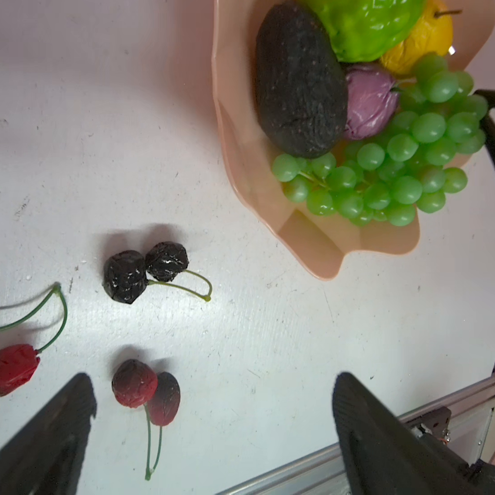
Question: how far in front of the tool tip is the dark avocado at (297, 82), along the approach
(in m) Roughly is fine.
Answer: 0.13 m

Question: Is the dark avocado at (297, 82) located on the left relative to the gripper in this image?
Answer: No

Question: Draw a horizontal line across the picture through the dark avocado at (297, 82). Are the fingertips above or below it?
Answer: Below

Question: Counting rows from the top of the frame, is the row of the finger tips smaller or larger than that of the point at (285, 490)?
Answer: Smaller

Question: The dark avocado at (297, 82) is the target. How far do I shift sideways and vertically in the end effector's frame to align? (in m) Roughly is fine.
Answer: Right: 0.05 m, then up: 0.08 m

